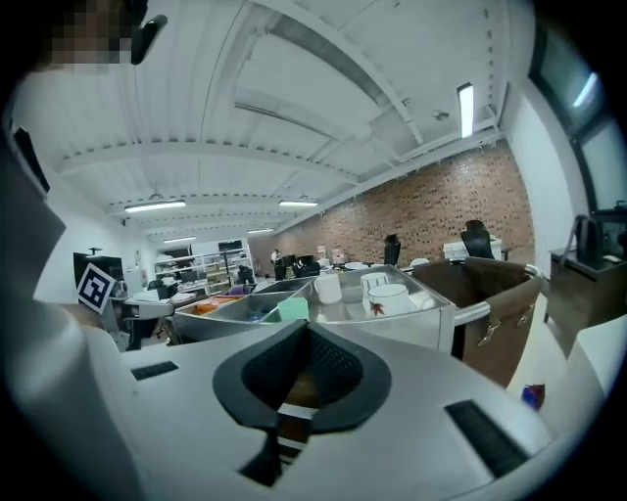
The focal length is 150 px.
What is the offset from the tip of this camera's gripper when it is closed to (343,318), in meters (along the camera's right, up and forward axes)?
(0.097, -0.139, 0.275)

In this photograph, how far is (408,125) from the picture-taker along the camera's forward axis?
155.0cm

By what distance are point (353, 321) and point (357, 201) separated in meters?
3.732

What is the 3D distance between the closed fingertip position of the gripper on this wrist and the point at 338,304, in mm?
411

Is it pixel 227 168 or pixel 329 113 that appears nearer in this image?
pixel 329 113

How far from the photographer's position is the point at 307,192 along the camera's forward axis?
12.251 feet

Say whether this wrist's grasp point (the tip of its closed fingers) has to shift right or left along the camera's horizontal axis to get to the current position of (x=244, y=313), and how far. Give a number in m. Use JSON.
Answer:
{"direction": "left", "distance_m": 0.228}

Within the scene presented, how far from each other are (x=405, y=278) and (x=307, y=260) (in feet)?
7.086

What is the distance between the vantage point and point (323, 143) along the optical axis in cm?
205.8

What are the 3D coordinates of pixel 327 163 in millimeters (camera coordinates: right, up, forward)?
(333, 1672, 2677)

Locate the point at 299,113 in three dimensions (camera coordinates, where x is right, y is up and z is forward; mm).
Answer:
(-118, 1397, 1220)

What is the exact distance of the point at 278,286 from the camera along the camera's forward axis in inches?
28.49

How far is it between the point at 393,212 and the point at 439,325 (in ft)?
10.851

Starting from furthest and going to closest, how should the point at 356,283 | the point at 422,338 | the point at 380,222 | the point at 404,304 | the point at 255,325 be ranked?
the point at 380,222
the point at 356,283
the point at 255,325
the point at 404,304
the point at 422,338

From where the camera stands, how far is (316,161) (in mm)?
2526

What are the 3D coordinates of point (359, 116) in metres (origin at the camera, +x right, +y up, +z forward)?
(0.532, 1.456, 1.273)

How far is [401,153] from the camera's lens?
7.537ft

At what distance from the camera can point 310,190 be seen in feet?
11.998

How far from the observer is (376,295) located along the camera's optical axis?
0.250m

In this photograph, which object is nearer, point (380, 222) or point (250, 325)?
point (250, 325)

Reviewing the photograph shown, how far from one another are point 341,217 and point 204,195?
3.358 metres

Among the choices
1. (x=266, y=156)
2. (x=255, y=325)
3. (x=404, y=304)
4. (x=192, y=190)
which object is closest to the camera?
(x=404, y=304)

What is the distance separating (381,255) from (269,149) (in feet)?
10.143

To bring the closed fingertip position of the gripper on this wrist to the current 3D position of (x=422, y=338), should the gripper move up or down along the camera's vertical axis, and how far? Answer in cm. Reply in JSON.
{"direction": "down", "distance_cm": 8.4}

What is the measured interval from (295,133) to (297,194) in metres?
2.047

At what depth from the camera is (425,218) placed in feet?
8.034

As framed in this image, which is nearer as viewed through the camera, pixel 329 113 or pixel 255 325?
pixel 255 325
